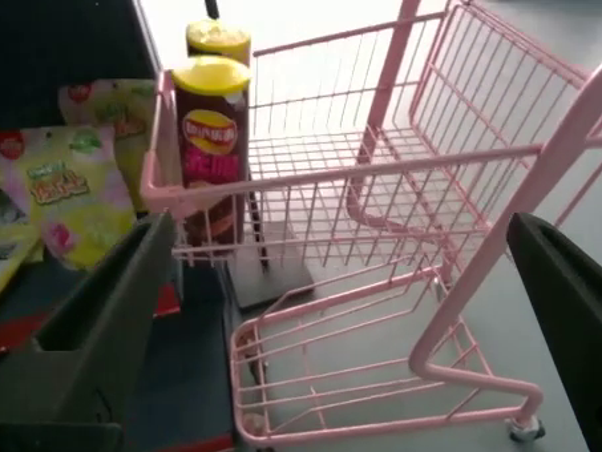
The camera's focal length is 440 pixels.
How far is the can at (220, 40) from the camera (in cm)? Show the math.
True size ≈ 6.3 cm
Opposite edges: (186, 34), (248, 45)
Size in the image = sqrt((248 - 186)^2 + (45 - 34)^2) = 63 px
Depth = focal length * true size / size in the image = 440 * 6.3 / 63 = 44.0 cm
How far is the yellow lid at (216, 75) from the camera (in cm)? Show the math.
True size ≈ 6.6 cm
Opposite edges: (172, 75), (250, 75)
Size in the image = 250 - 172 = 78 px
Depth = focal length * true size / size in the image = 440 * 6.6 / 78 = 37.2 cm
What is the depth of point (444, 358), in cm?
110.7
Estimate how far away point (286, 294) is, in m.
1.234
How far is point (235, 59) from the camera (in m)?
0.452
